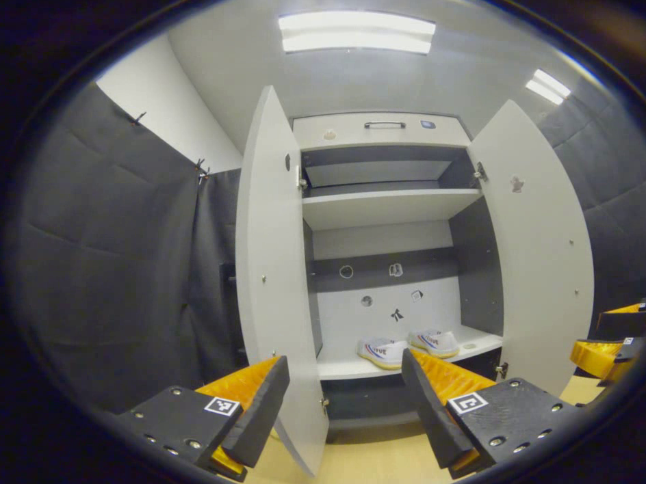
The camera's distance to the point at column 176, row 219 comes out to 36.7 inches.
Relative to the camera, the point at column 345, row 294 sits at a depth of 23.7 inches.
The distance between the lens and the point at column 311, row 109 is 71.8 inches.
